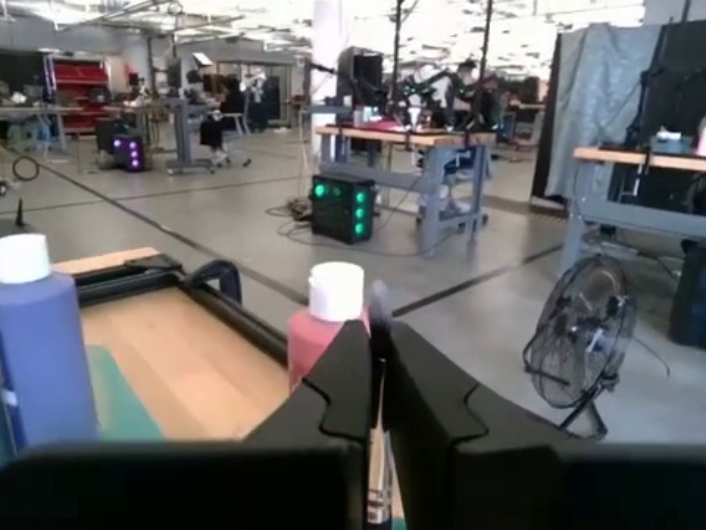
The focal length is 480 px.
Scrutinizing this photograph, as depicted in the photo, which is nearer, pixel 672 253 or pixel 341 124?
pixel 672 253

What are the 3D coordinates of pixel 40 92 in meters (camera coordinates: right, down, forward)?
(-3.485, -1.927, 5.140)

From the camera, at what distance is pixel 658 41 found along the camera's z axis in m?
3.980

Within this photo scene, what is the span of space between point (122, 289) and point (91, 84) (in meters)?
5.929

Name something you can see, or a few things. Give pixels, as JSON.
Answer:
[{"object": "brush", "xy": [378, 457]}]

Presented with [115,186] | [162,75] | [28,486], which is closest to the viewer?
[28,486]

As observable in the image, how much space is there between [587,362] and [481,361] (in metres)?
0.600

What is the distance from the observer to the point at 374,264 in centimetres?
318.1

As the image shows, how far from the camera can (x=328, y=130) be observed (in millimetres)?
3697

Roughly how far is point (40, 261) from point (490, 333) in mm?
2253

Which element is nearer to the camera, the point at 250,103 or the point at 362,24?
the point at 362,24

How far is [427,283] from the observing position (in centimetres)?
291.1

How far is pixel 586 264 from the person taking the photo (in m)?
1.751

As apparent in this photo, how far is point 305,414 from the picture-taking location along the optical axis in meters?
0.065

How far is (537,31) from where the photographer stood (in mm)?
4833

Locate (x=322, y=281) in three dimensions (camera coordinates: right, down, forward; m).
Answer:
(-0.015, 0.008, 0.236)

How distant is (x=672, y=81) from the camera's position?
3012 millimetres

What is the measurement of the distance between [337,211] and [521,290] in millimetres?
1430
